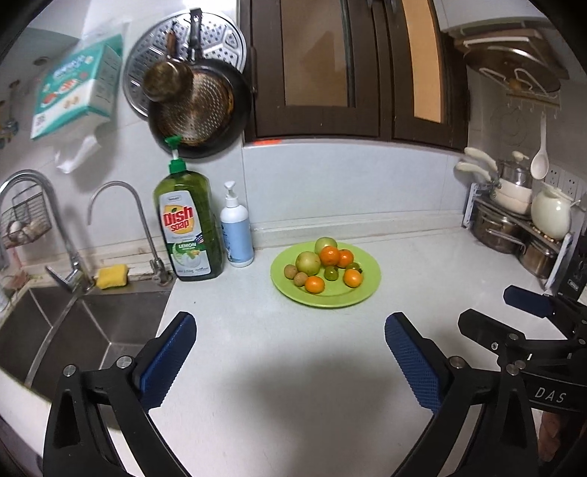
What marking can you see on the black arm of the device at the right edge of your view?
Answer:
It has the letters "DAS" printed on it in a light colour.
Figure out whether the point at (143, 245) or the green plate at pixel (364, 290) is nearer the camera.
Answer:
Looks like the green plate at pixel (364, 290).
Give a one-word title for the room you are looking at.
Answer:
Kitchen
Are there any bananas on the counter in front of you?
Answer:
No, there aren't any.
